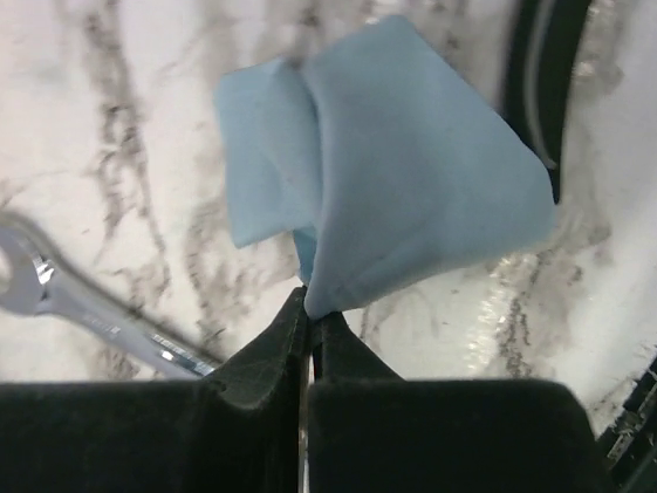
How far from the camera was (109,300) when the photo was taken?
0.662 feet

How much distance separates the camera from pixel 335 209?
13.3 centimetres

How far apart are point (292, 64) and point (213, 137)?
0.038 meters

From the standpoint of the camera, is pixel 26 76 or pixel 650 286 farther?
pixel 26 76

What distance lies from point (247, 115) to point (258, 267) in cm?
5.8

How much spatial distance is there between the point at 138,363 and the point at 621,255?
0.662ft

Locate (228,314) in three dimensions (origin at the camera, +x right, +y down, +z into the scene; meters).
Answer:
(-0.041, 0.028, 0.189)

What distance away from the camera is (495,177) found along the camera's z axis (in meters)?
0.131

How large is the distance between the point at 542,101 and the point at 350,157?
0.179 feet

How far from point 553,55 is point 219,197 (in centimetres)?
11.5

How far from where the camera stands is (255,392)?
0.236 feet

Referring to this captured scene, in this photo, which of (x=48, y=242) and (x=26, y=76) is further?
(x=48, y=242)

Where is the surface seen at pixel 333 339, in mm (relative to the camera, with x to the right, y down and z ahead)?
(1, 20, 101)

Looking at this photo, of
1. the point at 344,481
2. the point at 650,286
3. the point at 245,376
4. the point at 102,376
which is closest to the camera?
the point at 344,481

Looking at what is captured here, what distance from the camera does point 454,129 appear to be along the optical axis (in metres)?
0.131

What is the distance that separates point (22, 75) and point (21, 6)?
0.92 inches

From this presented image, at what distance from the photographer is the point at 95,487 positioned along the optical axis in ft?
0.096

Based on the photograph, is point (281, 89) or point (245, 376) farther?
point (281, 89)

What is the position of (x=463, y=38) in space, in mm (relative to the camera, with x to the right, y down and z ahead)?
(38, -59, 127)

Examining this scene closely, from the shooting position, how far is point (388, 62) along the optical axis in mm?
131

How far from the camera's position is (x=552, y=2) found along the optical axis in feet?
0.371

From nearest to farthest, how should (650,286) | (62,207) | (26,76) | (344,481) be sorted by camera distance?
1. (344,481)
2. (650,286)
3. (26,76)
4. (62,207)

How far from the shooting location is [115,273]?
19.5 centimetres
